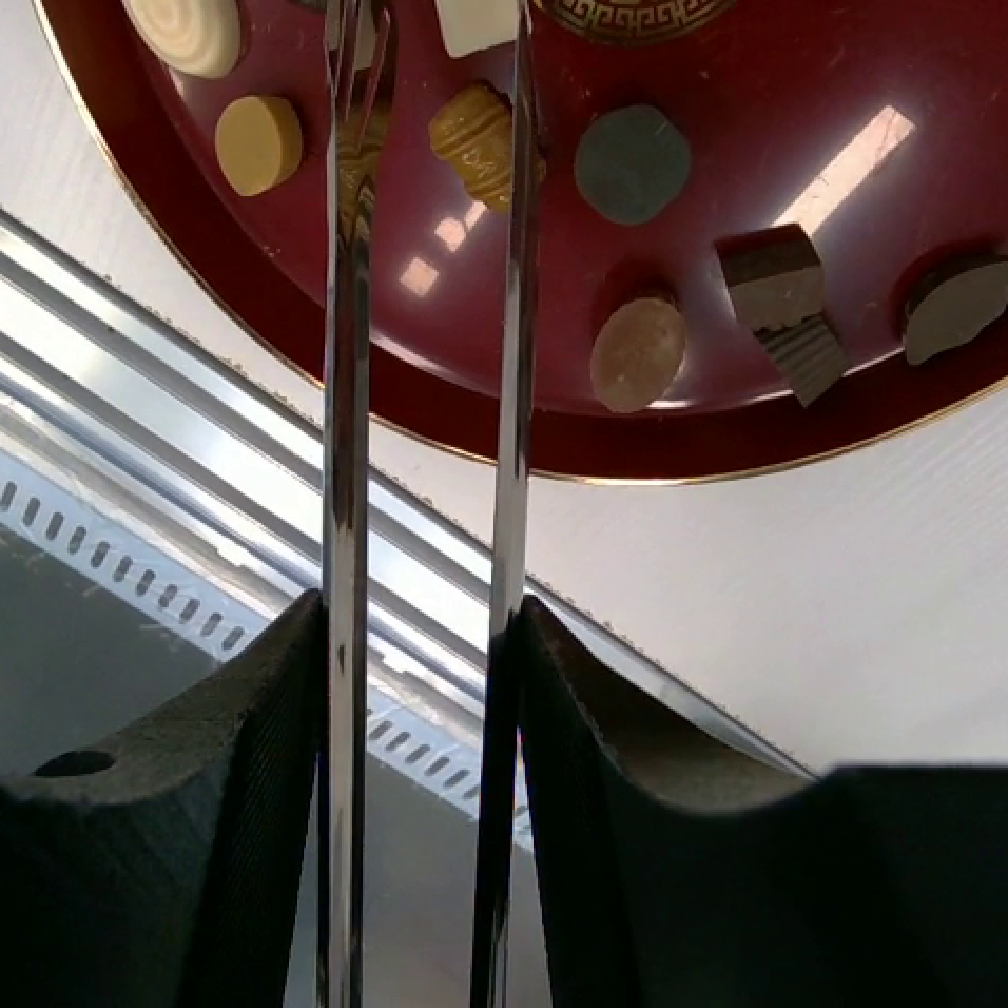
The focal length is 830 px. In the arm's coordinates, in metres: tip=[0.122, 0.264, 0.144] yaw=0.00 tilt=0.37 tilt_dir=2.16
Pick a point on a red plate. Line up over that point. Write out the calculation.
Red plate: pixel (922, 131)
Going straight down, the gripper lands at: (517, 344)
Error right in the picture ≈ 0.098 m
Error up in the picture ≈ 0.066 m
Picture right, in the arm's axes = (cos(yaw), sin(yaw)) = (cos(0.00), sin(0.00)) = (1.000, 0.000)
Picture up, in the arm's axes = (-sin(yaw), cos(yaw)) = (0.000, 1.000)
Move = error right * picture right + error up * picture up = 0.098 * (1.000, 0.000) + 0.066 * (0.000, 1.000) = (0.098, 0.066) m
Goal = tip + move = (0.122, 0.264) + (0.098, 0.066) = (0.220, 0.330) m
Distance to move = sqrt(0.098^2 + 0.066^2) = 0.118 m
Lined up to begin with (within 0.02 m)? 0.118 >= 0.02, so no
